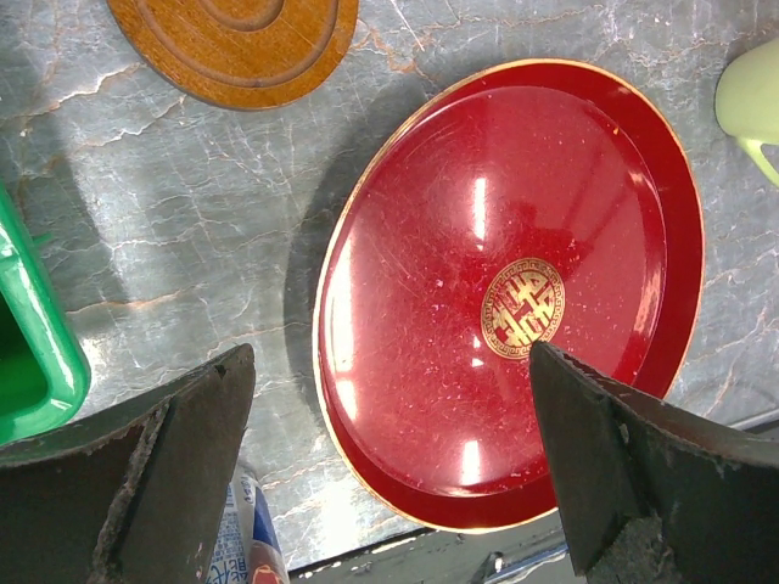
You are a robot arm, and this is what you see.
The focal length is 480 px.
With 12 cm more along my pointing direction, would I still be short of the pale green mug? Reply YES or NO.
YES.
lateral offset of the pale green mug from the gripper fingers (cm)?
Right 25.3 cm.
